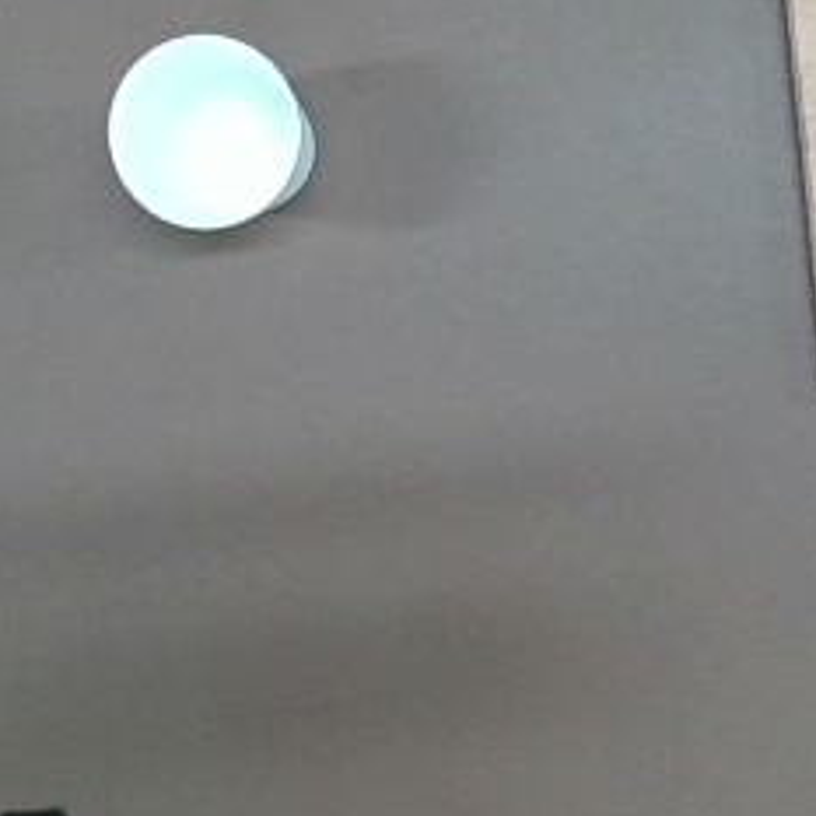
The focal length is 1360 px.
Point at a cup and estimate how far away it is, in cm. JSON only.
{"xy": [215, 148], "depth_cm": 57.0}
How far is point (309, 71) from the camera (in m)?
0.613
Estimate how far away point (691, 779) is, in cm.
62.2
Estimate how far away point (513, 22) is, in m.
0.609
